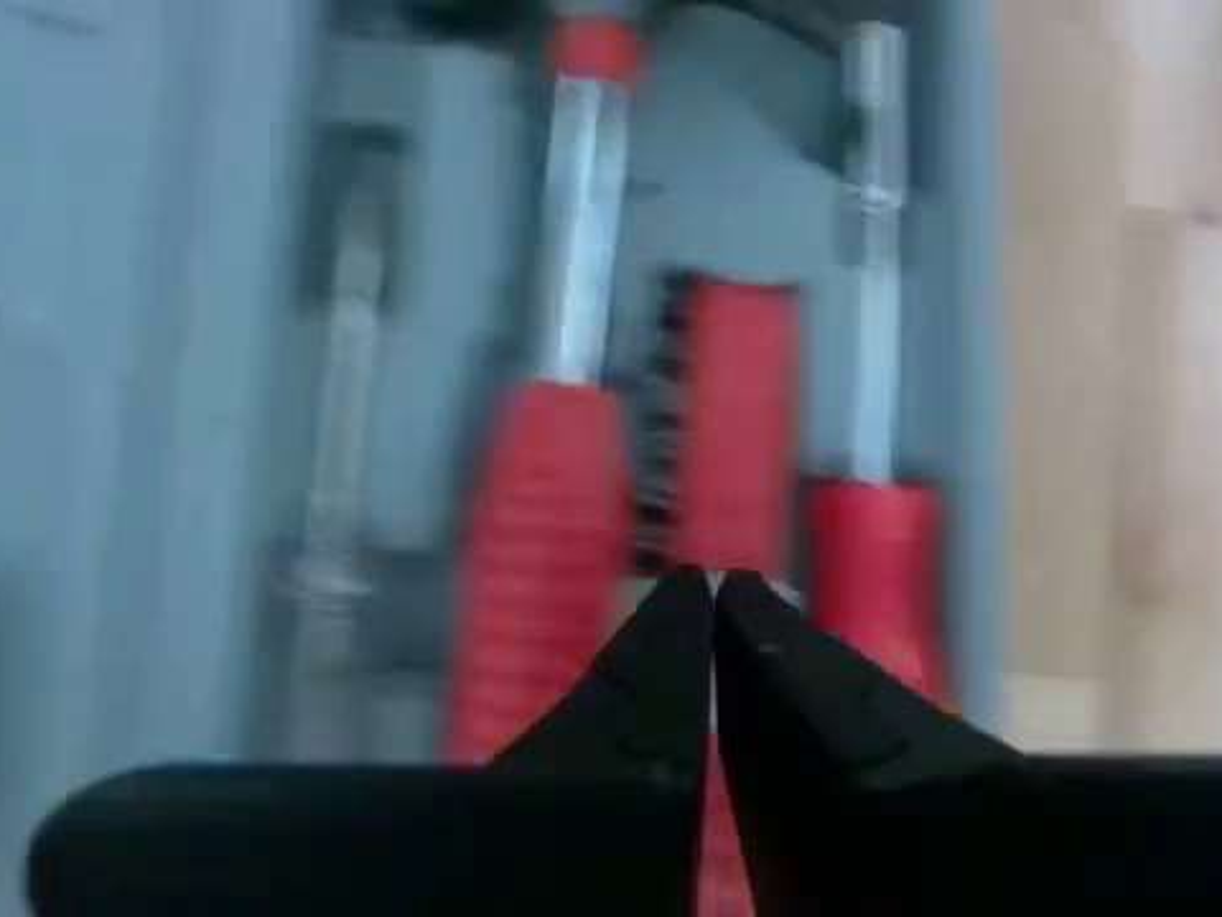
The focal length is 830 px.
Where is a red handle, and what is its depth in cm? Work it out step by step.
Position in the image: (548, 538)
Endpoints: (463, 561), (615, 592)
Span in the image = √((615 - 463)² + (592 - 561)²) = 155 px
True span ≈ 2.3 cm
Depth = focal length · true span / span in the image = 830 · 2.3 / 155 = 12.3 cm
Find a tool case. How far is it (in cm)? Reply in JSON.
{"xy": [85, 182], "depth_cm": 12.5}
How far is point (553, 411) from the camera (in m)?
0.126
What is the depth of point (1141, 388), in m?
0.175
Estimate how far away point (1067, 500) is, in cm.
16.9
